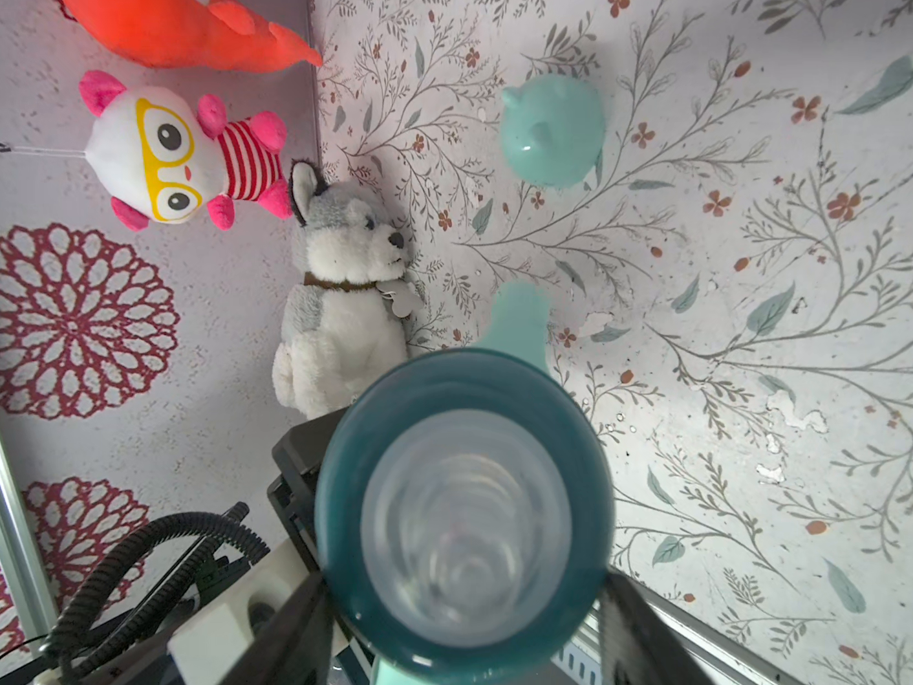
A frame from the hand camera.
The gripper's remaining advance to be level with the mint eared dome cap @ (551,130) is 24.2 cm.
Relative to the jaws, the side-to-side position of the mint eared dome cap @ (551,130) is 5.2 cm to the right.
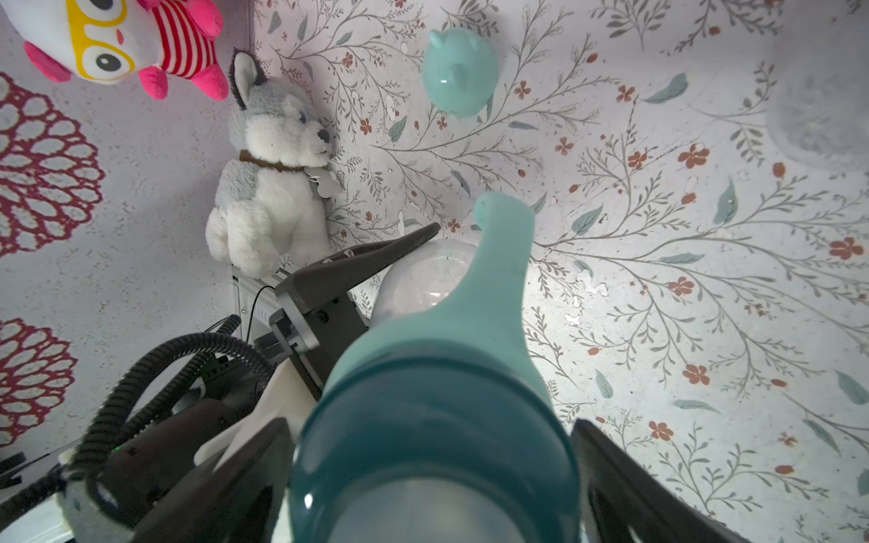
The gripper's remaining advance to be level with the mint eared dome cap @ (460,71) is 24.1 cm.
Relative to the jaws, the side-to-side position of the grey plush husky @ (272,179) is 19.7 cm to the left.
